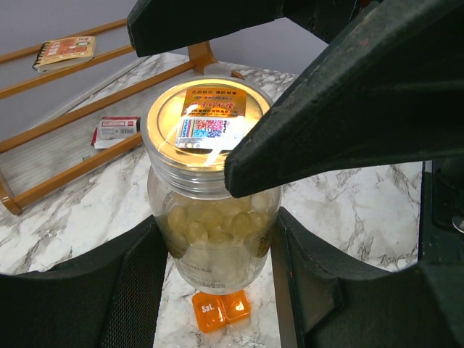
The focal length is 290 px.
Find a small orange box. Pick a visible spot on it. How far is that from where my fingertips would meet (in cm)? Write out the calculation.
Where the fingertips would meet: pixel (220, 213), depth ≈ 14.9 cm
Small orange box: pixel (216, 311), depth ≈ 29.6 cm
Forward = object depth − fingertip depth = 29.6 − 14.9 = 14.7 cm
Right of the fingertips ≈ -1.2 cm
Down from the fingertips ≈ 12.1 cm
Distance = √(forward² + right² + down²) = √(14.7² + (-1.2)² + 12.1²) = 19.1 cm
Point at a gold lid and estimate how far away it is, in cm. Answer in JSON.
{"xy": [164, 114], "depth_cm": 7.9}
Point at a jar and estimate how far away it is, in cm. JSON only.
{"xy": [216, 235], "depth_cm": 9.3}
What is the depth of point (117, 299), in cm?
7.7
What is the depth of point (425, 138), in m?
0.079
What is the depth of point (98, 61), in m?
0.432
